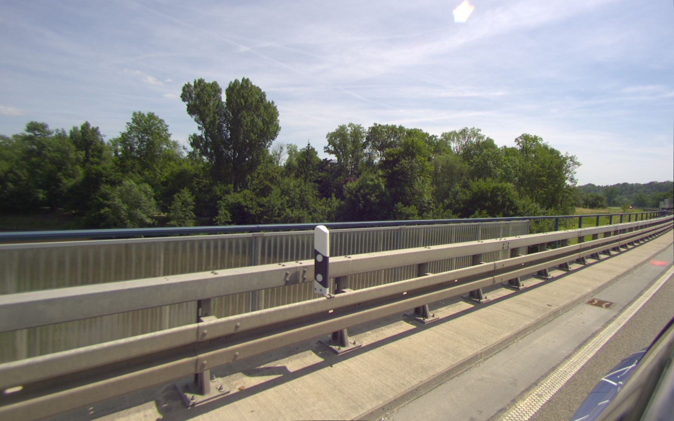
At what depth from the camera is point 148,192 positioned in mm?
71198

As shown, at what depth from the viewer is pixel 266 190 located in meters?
73.4

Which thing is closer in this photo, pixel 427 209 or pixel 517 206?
pixel 517 206

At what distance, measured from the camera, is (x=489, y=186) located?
2170 inches

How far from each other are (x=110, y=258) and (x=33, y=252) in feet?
1.68

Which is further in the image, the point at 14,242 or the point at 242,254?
the point at 242,254

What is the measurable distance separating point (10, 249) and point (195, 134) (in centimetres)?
8427

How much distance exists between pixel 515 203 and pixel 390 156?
71.4 feet

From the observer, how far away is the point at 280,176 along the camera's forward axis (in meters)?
71.5

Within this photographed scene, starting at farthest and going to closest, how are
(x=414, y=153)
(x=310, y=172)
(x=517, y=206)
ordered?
(x=310, y=172), (x=414, y=153), (x=517, y=206)

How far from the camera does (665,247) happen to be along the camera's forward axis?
40.1 ft

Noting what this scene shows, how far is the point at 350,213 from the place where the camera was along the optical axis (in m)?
67.2

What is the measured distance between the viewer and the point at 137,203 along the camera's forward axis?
6986 centimetres

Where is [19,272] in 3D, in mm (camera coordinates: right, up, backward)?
(-2263, -459, -2521)

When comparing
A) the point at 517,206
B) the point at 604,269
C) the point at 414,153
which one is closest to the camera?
the point at 604,269

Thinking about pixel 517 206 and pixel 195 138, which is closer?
pixel 517 206

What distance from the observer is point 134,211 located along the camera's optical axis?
227 feet

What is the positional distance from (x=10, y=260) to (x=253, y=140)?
3144 inches

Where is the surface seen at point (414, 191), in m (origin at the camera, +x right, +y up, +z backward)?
(13.75, 2.50, -58.86)

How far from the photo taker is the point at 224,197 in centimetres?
7256

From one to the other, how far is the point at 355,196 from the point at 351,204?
1612 millimetres

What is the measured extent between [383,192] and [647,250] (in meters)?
49.7

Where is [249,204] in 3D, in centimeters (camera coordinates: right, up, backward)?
(-1677, 33, -7038)
